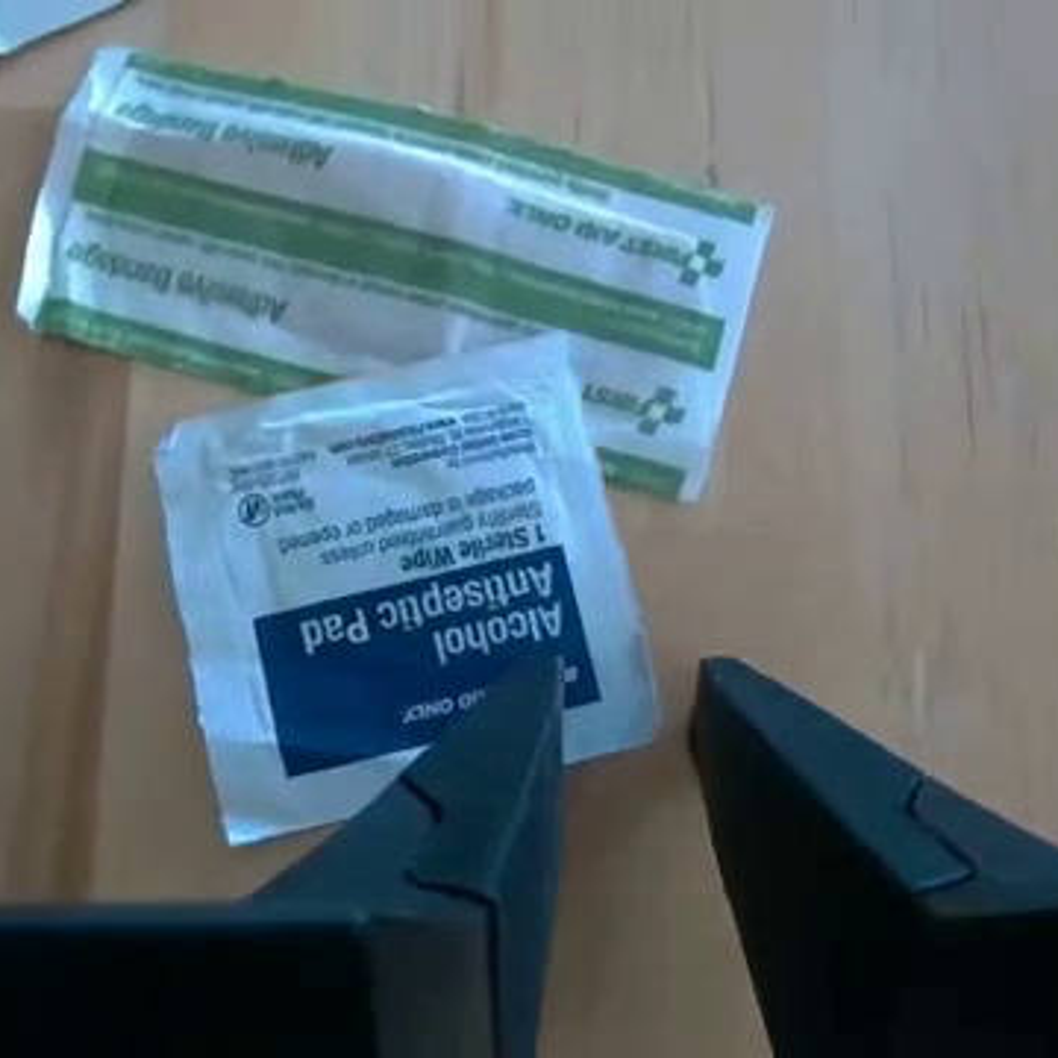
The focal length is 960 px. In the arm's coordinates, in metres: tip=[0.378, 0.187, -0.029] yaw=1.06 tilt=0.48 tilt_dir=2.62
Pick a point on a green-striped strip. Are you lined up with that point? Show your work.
Green-striped strip: pixel (354, 245)
Spot straight below the gripper: (646, 692)
Error right in the picture: about -0.029 m
Error up in the picture: about 0.042 m
Picture right, in the arm's axes = (cos(yaw), sin(yaw)) = (cos(1.06), sin(1.06)) = (0.489, 0.872)
Picture up, in the arm's axes = (-sin(yaw), cos(yaw)) = (-0.872, 0.489)
Move = error right * picture right + error up * picture up = -0.029 * (0.489, 0.872) + 0.042 * (-0.872, 0.489) = (-0.051, -0.005) m
New position = tip + move = (0.378, 0.187) + (-0.051, -0.005) = (0.327, 0.182) m
Length of the move = sqrt((-0.051)^2 + (-0.005)^2) = 0.051 m
Lined up (within 0.02 m)? 0.051 >= 0.02, so no
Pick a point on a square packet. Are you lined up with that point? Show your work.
Square packet: pixel (401, 559)
Spot straight below the gripper: (646, 692)
Error right in the picture: about -0.024 m
Error up in the picture: about 0.013 m
Picture right, in the arm's axes = (cos(yaw), sin(yaw)) = (cos(1.06), sin(1.06)) = (0.489, 0.872)
Picture up, in the arm's axes = (-sin(yaw), cos(yaw)) = (-0.872, 0.489)
Move = error right * picture right + error up * picture up = -0.024 * (0.489, 0.872) + 0.013 * (-0.872, 0.489) = (-0.023, -0.015) m
New position = tip + move = (0.378, 0.187) + (-0.023, -0.015) = (0.355, 0.172) m
Length of the move = sqrt((-0.023)^2 + (-0.015)^2) = 0.027 m
Lined up (within 0.02 m)? 0.027 >= 0.02, so no
